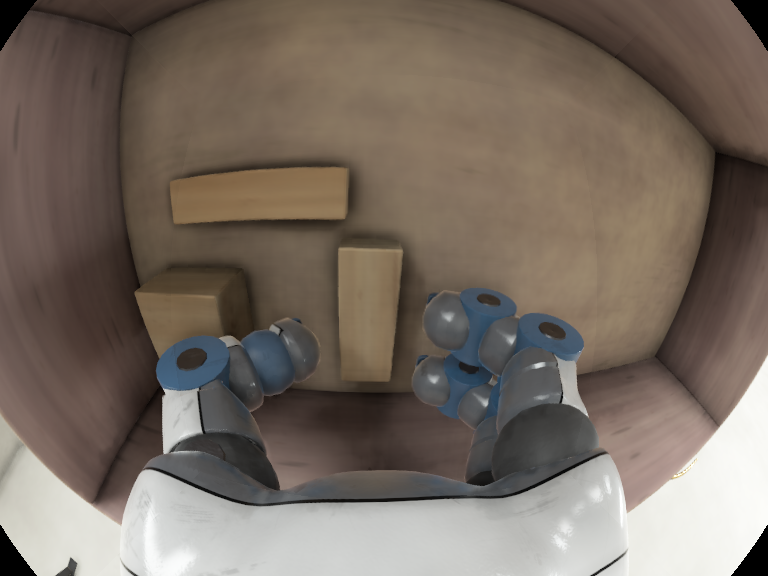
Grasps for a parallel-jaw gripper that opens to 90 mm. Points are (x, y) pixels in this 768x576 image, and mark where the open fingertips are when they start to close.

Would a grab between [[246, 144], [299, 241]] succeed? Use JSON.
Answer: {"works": true}

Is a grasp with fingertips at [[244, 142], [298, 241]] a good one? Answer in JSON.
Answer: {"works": true}

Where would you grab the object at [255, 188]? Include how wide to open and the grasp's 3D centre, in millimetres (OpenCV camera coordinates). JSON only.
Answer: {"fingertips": [[254, 143], [258, 241]], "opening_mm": 43, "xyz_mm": [-54, -40, 100]}

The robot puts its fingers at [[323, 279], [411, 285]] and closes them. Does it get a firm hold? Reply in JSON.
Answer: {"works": true}

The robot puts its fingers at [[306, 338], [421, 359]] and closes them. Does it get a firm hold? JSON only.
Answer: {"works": true}

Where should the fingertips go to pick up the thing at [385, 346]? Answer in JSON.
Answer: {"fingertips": [[318, 310], [417, 313]]}

